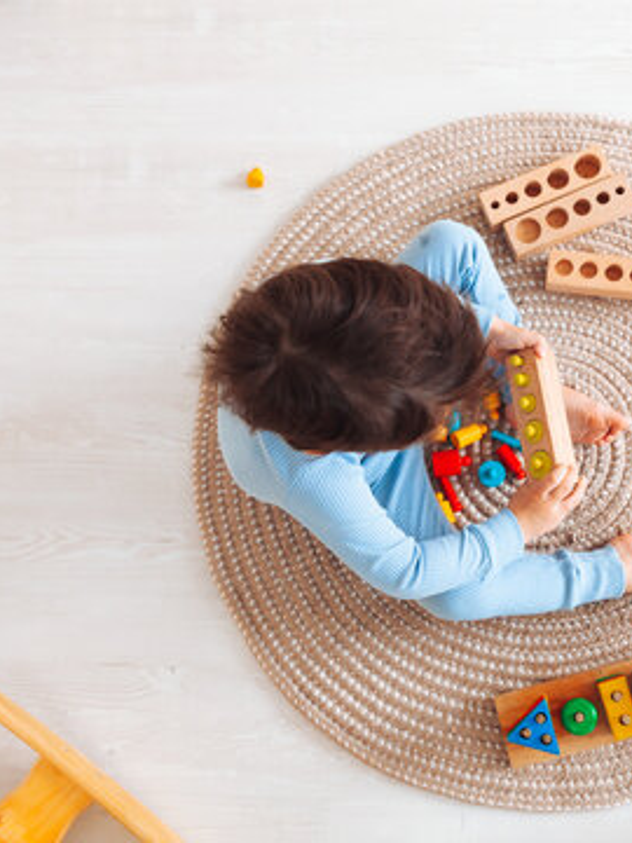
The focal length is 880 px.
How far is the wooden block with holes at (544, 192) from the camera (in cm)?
85.2
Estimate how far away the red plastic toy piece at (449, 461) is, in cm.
81.9
